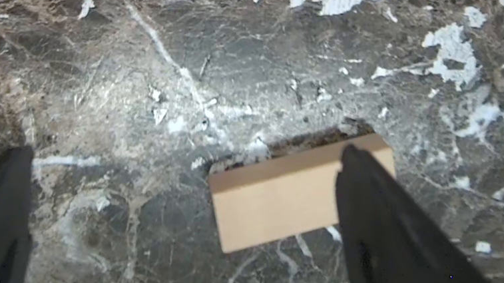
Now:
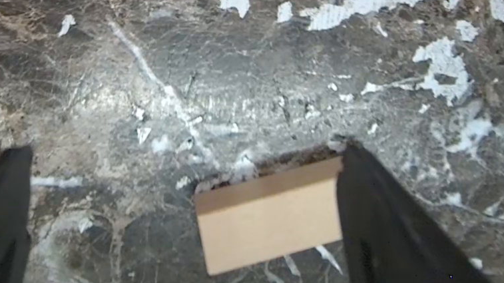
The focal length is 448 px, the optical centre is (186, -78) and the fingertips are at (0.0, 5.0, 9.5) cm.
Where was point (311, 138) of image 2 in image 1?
[322, 121]
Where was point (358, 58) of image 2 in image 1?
[368, 43]
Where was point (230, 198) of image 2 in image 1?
[242, 179]
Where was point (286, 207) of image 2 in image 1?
[297, 188]
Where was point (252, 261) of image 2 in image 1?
[264, 240]
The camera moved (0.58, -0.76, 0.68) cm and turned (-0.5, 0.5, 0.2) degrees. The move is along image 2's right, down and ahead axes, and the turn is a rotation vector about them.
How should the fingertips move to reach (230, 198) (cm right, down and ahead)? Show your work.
Match in image 1: (242, 179)
Lens distortion: small
Corrected for the turn = (242, 179) rotated by (0.5, -0.5, -0.2) degrees = (239, 173)
Disparity in y = 173 - 198 = -25 px
Pixels from centre = 173 - (-78) = 251 px
Depth = (focal length * move down - pixels from centre * move ahead) / disparity = (448 * (-0.76) - 251 * 0.68) / (-25) = (-340.48 - 170.68) / (-25) = -511.16 / (-25) = 20.4 cm
Right of the camera ~ 2.0 cm
Down from the camera ~ 11.8 cm
From the fingertips = (right, down, depth) - fingertips = (2.0, 11.8, 20.4) - (0.0, 5.0, 9.5) = (2.0, 6.8, 10.9) cm
If I closed now, would that point be between the fingertips? no
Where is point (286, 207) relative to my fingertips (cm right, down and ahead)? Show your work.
Match in image 1: (297, 188)
Lens distortion: small
Corrected for the turn = (297, 188) rotated by (0.5, -0.5, -0.2) degrees = (293, 182)
Disparity in y = 182 - 207 = -25 px
Pixels from centre = 182 - (-78) = 260 px
Depth = (focal length * move down - pixels from centre * move ahead) / disparity = (448 * (-0.76) - 260 * 0.68) / (-25) = (-340.48 - 176.8) / (-25) = -517.28 / (-25) = 20.7 cm
Right of the camera ~ 4.7 cm
Down from the camera ~ 12.4 cm
From the fingertips = (right, down, depth) - fingertips = (4.7, 12.4, 20.7) - (0.0, 5.0, 9.5) = (4.7, 7.4, 11.2) cm
If I closed now, would that point be between the fingertips? no
